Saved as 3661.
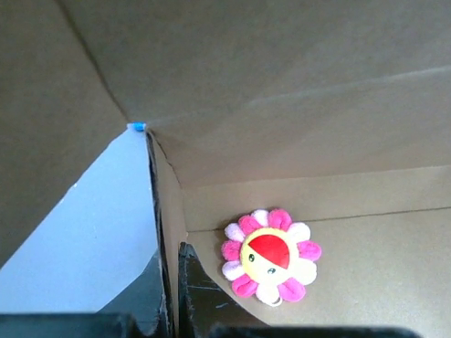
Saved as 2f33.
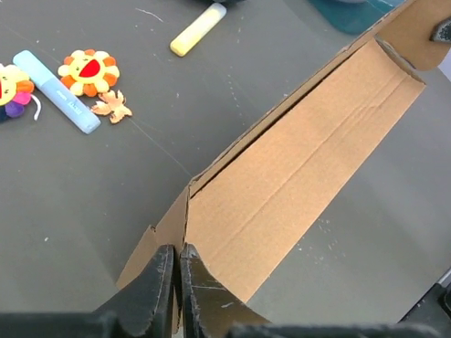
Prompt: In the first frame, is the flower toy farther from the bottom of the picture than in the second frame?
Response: no

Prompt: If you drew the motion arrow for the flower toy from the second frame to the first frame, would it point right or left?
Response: right

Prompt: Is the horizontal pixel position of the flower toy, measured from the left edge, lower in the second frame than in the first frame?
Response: yes

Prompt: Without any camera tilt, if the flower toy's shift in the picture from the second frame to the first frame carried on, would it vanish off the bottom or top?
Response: bottom

